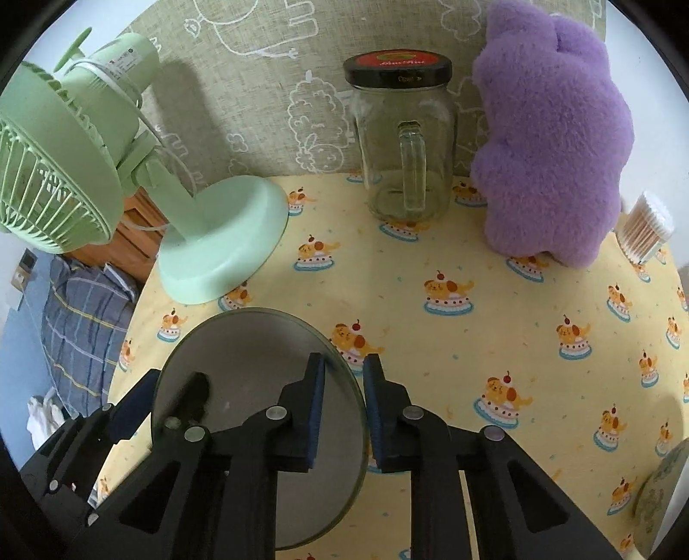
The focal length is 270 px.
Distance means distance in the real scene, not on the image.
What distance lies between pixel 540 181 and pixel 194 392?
251 mm

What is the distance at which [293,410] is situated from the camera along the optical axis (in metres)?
0.082

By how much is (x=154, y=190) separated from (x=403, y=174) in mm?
209

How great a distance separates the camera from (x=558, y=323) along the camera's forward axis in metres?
0.156

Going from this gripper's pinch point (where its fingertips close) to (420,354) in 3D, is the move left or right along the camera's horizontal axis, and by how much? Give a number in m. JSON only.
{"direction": "right", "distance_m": 0.052}

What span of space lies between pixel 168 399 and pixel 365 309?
0.149 m

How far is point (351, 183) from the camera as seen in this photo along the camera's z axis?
262 mm

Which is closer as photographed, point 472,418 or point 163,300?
point 472,418

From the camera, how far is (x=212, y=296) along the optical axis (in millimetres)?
229

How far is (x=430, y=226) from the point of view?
21.8cm

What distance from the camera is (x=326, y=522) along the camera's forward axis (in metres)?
0.083

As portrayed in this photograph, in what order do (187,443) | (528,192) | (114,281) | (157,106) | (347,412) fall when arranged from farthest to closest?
(114,281) > (157,106) > (528,192) > (347,412) > (187,443)

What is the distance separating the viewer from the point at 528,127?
0.113 m

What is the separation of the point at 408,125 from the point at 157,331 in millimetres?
287

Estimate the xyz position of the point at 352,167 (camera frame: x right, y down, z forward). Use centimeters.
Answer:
(1.1, -14.4, 27.6)

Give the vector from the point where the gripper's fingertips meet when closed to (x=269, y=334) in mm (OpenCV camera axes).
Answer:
(-39, -17, 3)

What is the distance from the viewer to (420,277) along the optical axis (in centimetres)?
19.9

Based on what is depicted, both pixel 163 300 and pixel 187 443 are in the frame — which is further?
pixel 163 300

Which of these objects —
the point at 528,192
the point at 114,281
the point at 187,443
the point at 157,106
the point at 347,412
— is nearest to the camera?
the point at 187,443

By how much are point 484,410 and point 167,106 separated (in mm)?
434

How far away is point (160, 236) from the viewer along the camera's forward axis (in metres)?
0.466

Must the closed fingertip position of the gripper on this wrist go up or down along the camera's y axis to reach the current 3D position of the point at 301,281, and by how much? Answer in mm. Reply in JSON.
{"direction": "up", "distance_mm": 48}

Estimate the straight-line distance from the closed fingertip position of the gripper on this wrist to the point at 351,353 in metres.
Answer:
0.054

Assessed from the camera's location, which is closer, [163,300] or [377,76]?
[377,76]

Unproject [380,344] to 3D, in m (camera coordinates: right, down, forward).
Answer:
(0.026, 0.034, 0.182)

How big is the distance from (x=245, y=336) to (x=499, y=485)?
0.434 ft

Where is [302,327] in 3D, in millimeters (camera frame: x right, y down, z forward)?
(-19, 15, 121)
